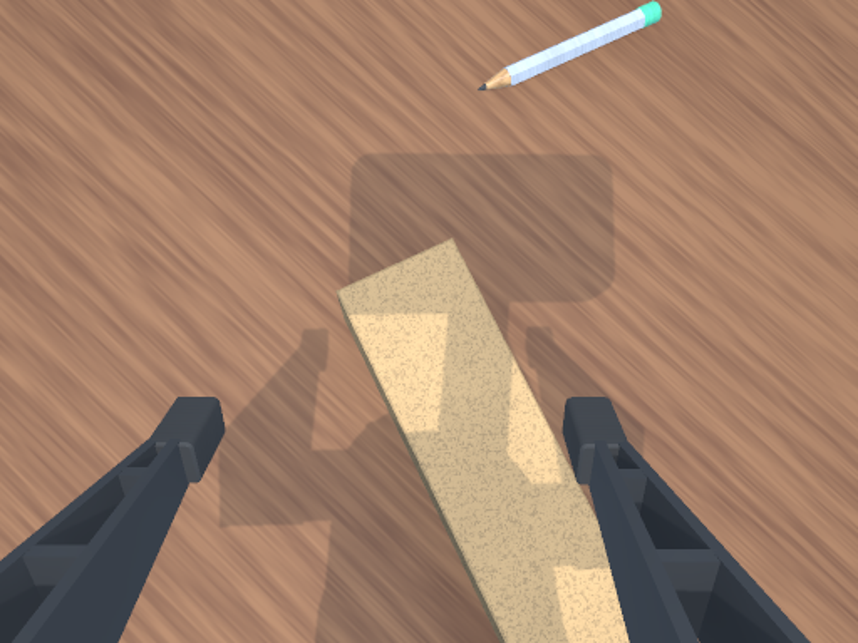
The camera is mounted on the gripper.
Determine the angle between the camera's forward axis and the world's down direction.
11 deg
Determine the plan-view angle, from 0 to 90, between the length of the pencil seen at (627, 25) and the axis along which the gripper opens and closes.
28 deg
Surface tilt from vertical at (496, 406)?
90 deg
